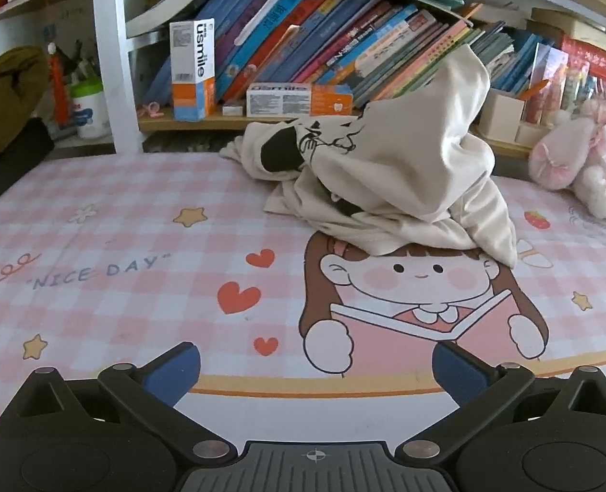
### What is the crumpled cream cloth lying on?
The cream cloth is lying on the pink checked desk covering.

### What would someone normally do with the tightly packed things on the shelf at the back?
They are books, which are normally used for reading.

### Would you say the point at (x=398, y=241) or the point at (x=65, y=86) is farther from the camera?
point at (x=65, y=86)

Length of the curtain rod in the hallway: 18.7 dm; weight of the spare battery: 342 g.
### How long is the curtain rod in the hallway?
The curtain rod in the hallway is 18.7 dm long.

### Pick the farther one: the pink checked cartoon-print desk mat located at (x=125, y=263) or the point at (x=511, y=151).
point at (x=511, y=151)

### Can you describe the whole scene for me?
A dark gripper with two blue-padded fingers faces a desk covered in a pink checked print with hearts, stars and a cartoon girl. A crumpled cream cloth with black markings lies towards the back. Behind it is a shelf of colourful books, with small orange and white boxes in front of them and a pink and white plush toy off to the right.

